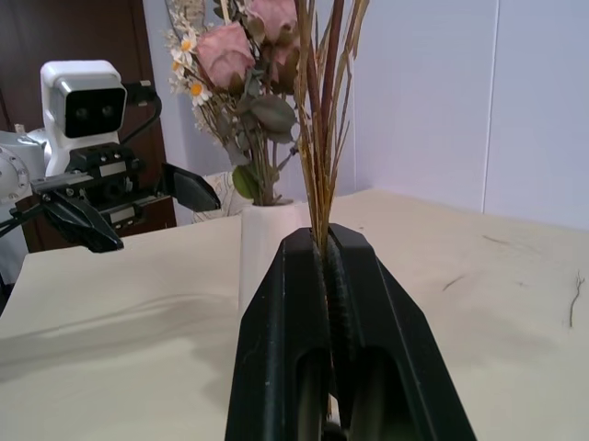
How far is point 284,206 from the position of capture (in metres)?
0.26

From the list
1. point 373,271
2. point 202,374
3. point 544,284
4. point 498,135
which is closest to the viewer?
point 373,271

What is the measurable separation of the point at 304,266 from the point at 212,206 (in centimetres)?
21.8

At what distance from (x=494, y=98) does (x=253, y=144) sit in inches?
24.16

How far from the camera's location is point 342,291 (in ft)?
0.23

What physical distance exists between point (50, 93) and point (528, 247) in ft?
2.05

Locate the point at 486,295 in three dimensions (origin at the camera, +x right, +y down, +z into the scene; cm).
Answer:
(23.2, 8.9, 42.5)

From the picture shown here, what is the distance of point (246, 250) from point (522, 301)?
33.4 cm

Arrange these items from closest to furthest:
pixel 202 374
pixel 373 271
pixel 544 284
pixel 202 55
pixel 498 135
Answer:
pixel 373 271
pixel 202 55
pixel 202 374
pixel 544 284
pixel 498 135

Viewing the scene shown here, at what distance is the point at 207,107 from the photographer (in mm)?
253

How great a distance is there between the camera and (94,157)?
0.26 m

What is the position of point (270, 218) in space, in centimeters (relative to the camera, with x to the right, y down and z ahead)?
(-1.3, -0.1, 25.2)

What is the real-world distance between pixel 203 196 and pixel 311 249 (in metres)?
0.21

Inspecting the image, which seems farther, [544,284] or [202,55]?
[544,284]

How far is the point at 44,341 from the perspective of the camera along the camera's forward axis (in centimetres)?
38.7

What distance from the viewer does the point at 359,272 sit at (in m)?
0.07

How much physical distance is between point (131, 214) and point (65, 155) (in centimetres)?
6.3

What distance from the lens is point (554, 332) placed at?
1.132ft

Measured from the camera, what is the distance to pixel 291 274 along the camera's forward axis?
0.07 metres

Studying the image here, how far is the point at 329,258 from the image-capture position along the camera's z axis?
81 mm

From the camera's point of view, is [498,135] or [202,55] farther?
[498,135]

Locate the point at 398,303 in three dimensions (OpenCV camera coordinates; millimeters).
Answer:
(20, 15, 66)

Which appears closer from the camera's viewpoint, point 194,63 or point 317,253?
point 317,253
